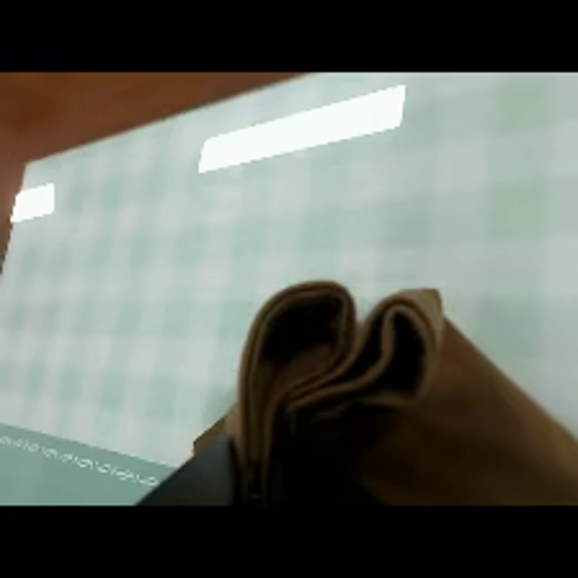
What's the z-distance of pixel column 473, row 205 from the camera in millimetres? No need to be exact.
400
Depth estimate for pixel column 99, row 279, please. (Unit: millimetres) No need to be exact.
656
Pixel column 486, row 331 vs pixel column 230, row 261, which is nearer the lens?
pixel column 486, row 331
What depth would a depth sensor at the camera report for pixel column 473, row 199 in millimetres? No need to be exact.
401
What depth would a depth sensor at the camera report for pixel column 525, row 127 in millimetres? No need to be exact.
389
